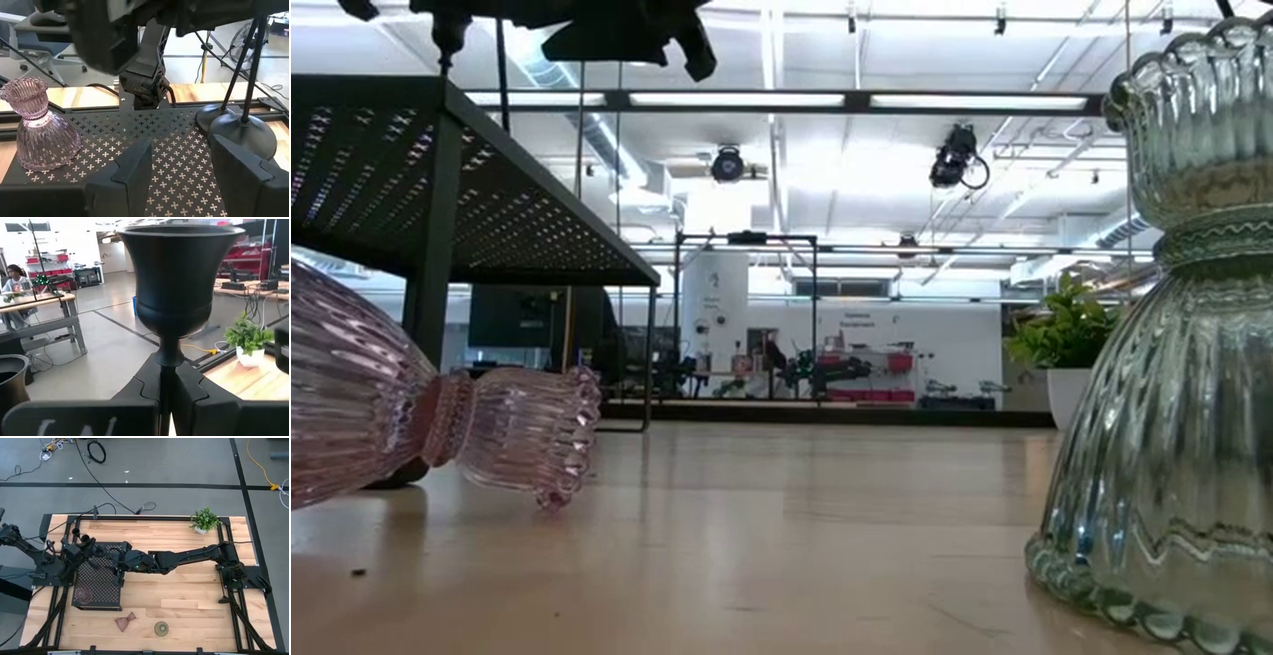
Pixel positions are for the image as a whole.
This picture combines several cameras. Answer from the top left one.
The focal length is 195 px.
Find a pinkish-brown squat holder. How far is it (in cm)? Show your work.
Position in the image: (37, 126)
Opposite edges: (28, 77), (55, 169)
Span in pixels = √((55 - 28)² + (169 - 77)²) = 96 px
True span ≈ 10.2 cm
Distance = focal length × true span / span in pixels = 195 × 10.2 / 96 = 20.7 cm
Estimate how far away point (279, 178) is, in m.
0.060
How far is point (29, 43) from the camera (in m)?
1.595
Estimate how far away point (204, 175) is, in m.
0.227
